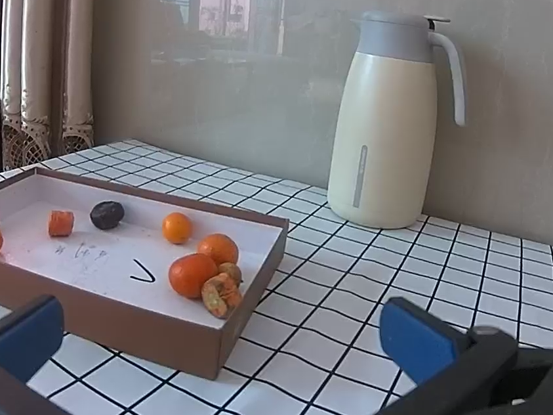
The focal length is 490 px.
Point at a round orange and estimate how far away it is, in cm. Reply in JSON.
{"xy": [193, 270], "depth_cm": 42.5}
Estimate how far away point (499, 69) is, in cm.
58.0
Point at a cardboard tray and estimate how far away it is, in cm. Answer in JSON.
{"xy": [109, 282], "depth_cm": 44.7}
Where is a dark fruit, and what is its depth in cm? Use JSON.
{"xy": [105, 216], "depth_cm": 54.1}
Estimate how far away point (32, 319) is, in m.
0.10
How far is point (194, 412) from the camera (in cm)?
30.4
